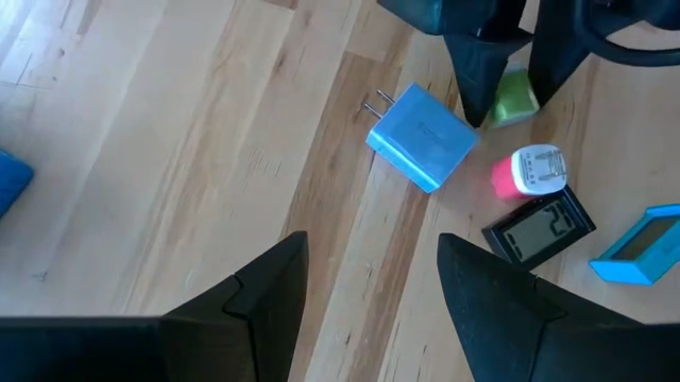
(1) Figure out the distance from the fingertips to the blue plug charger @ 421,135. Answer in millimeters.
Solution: 123 millimeters
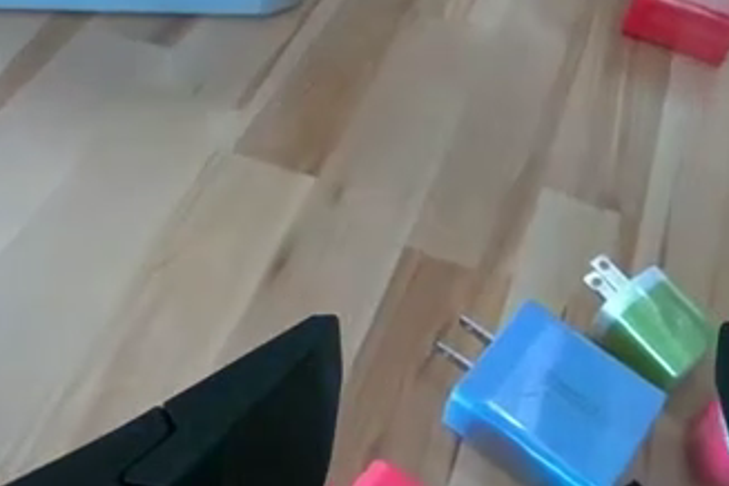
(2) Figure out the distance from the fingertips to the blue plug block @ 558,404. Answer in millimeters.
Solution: 122 millimeters
